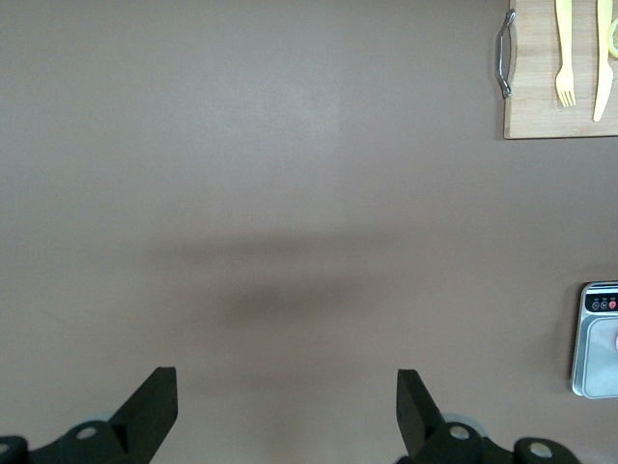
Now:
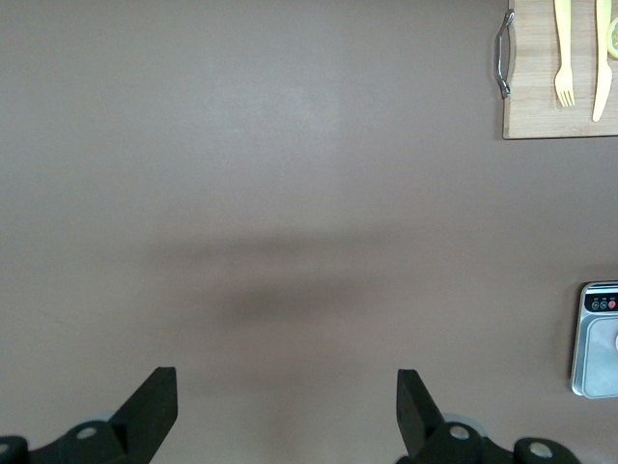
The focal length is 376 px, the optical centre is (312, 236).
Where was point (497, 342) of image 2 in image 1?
[498, 342]
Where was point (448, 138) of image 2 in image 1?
[449, 138]
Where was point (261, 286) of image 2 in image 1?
[261, 286]
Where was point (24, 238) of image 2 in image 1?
[24, 237]
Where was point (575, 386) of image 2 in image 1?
[575, 386]
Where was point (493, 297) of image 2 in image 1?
[494, 297]
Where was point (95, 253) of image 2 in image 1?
[95, 253]
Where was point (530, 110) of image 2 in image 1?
[531, 110]
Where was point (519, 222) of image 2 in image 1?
[519, 222]
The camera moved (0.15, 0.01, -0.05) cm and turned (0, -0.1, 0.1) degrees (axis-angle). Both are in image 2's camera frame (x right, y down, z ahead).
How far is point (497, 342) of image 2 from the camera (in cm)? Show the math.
Match in image 1: (498, 342)
Lens distortion: small
With the camera's turn undone = (498, 342) rotated by (0, 0.1, -0.1) degrees = (499, 342)
Parallax in x = 499 - 497 = 2 px, too small to triangulate
Depth by eye ≈ 62.9 cm
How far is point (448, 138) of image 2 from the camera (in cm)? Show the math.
Match in image 1: (449, 138)
Lens distortion: small
With the camera's turn undone = (449, 138) rotated by (0, 0.1, -0.1) degrees = (450, 138)
Parallax in x = 450 - 448 = 2 px, too small to triangulate
Depth by eye ≈ 55.9 cm
